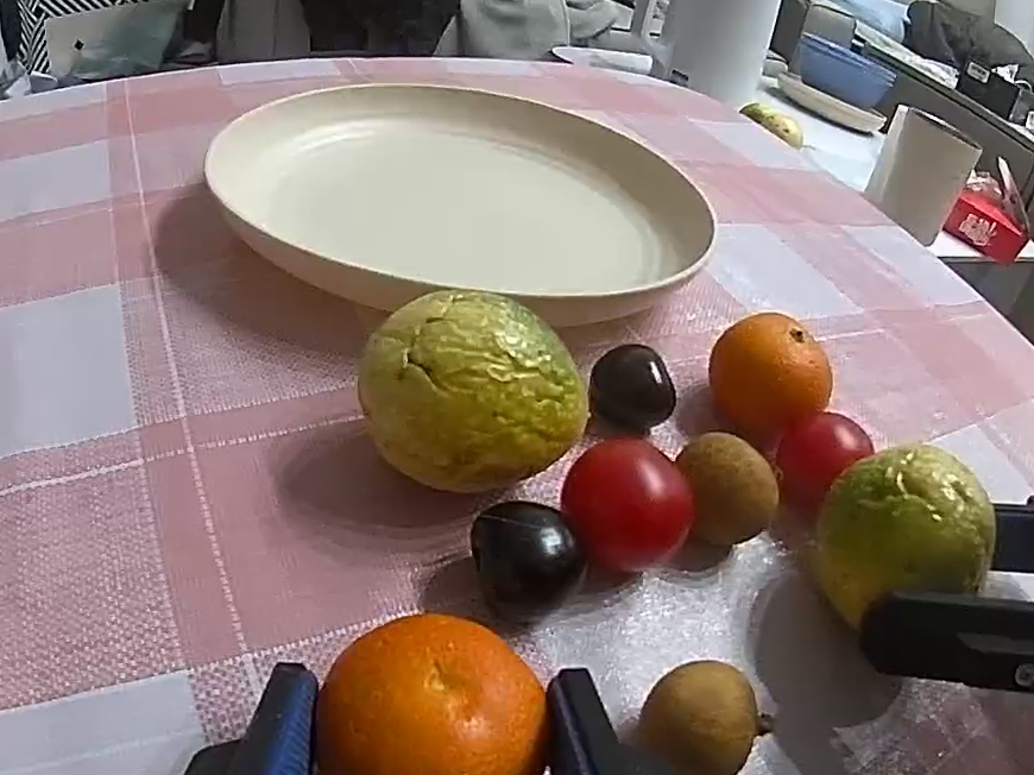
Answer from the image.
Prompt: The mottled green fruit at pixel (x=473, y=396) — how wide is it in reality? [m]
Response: 0.047 m

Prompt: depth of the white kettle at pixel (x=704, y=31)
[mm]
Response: 713 mm

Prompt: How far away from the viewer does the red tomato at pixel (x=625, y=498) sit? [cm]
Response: 15.6 cm

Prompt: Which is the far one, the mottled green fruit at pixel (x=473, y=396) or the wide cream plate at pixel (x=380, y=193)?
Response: the wide cream plate

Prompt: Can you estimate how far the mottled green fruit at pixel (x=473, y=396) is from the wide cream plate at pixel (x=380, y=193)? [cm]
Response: 17.0 cm

